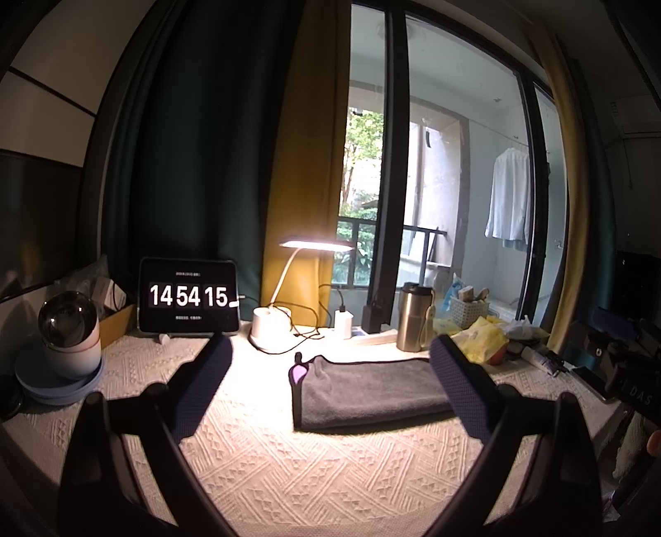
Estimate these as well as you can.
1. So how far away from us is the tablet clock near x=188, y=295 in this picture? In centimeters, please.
about 52.2 cm
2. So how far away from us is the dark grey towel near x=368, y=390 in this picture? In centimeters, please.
about 40.1 cm
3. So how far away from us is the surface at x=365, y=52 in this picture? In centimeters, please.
about 170.6 cm
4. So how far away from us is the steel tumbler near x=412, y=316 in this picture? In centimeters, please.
about 56.6 cm
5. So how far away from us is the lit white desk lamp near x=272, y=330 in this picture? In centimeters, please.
about 55.8 cm
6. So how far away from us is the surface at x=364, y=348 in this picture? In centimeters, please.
about 58.9 cm
